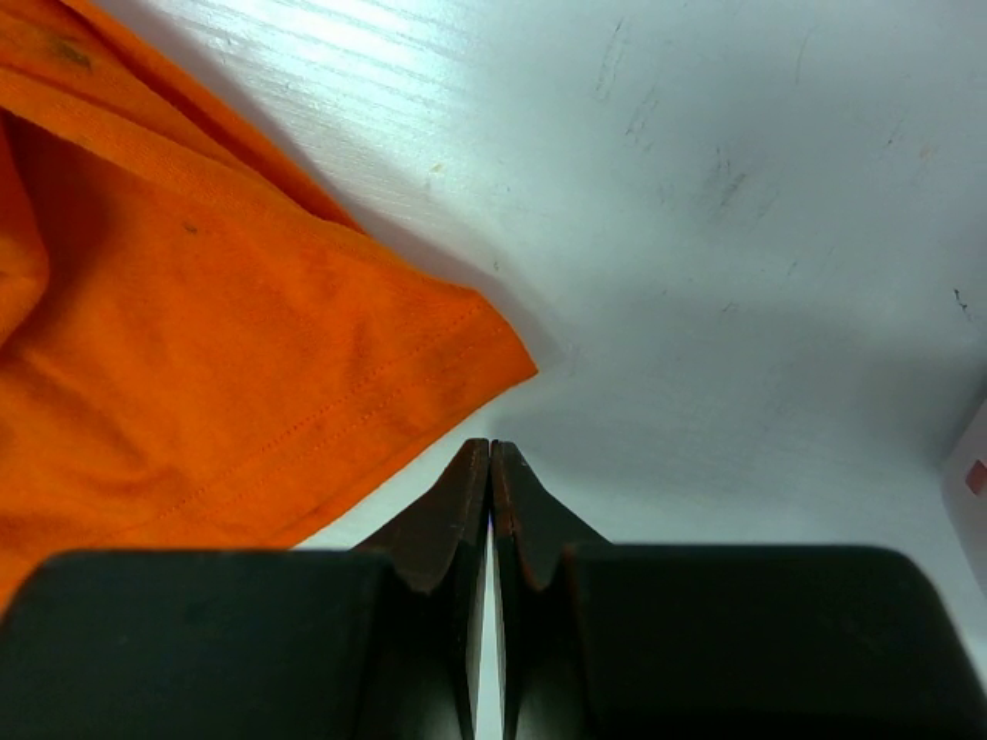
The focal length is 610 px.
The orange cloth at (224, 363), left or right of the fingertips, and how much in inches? The left-right offset of the orange cloth with respect to the end effector is 2.5 inches left.
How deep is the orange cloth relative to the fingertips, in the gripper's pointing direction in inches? For the fingertips to be even with the orange cloth, the arm must advance 0.6 inches.
